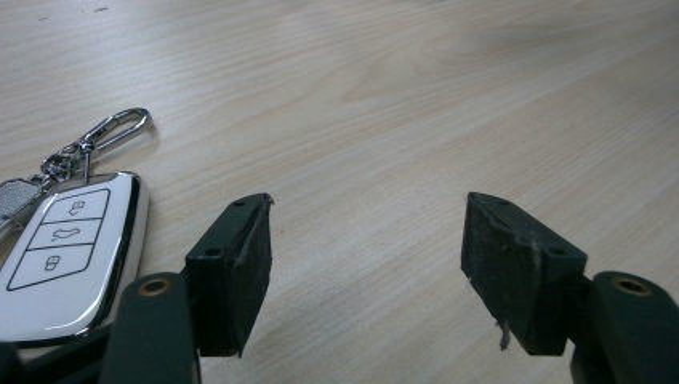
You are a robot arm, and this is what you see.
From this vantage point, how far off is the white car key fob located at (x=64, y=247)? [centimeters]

11.9 cm.

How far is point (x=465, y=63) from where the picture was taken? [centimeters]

Approximately 23.2 cm.

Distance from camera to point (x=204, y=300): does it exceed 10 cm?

nope

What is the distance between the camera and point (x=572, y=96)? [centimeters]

Depth: 22.2 cm.

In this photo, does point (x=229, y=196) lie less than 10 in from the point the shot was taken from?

yep

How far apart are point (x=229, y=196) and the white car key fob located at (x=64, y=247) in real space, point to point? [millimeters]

Around 61 mm.

